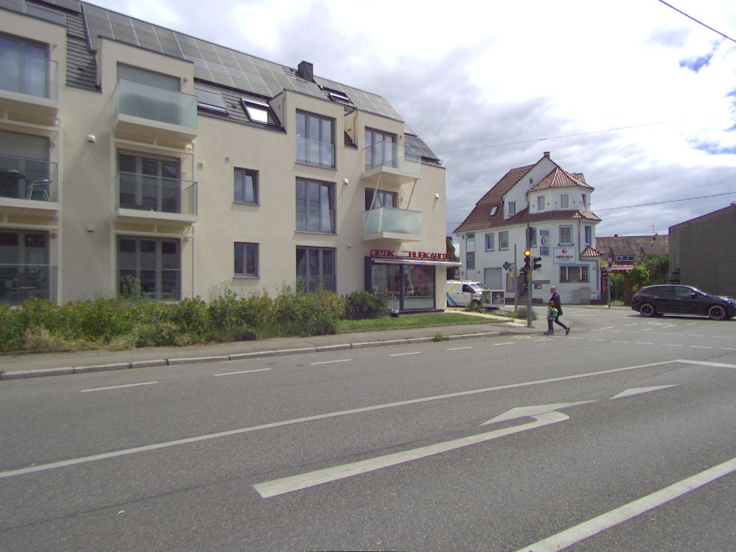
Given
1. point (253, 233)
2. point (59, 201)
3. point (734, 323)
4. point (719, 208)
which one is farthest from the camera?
point (719, 208)

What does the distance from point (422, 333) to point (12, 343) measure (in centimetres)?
1030

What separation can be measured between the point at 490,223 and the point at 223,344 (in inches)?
1528

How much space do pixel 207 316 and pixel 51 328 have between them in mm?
3471

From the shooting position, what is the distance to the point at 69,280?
13845 millimetres

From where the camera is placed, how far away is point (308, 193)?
72.3 feet

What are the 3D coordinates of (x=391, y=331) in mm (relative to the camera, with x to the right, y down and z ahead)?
(744, 1682, 14217)

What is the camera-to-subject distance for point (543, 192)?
138 ft

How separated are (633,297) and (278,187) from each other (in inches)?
797

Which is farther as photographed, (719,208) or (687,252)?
(687,252)

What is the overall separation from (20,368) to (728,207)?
161ft

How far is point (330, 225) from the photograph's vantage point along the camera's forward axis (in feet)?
65.8

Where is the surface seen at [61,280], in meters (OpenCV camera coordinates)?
(-9.41, 0.13, 13.72)

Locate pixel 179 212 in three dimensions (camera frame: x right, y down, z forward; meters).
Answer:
(-6.07, -1.96, 14.47)

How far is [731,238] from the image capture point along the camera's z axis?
3806 cm

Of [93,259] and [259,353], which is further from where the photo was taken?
[93,259]

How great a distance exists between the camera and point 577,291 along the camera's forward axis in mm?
40247

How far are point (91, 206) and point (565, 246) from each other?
37.6 metres

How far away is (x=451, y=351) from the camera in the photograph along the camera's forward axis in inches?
433

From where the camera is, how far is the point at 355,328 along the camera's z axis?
48.4 ft

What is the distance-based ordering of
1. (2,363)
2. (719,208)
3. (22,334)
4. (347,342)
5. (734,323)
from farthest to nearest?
(719,208), (734,323), (347,342), (22,334), (2,363)

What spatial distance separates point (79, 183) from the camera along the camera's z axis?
554 inches
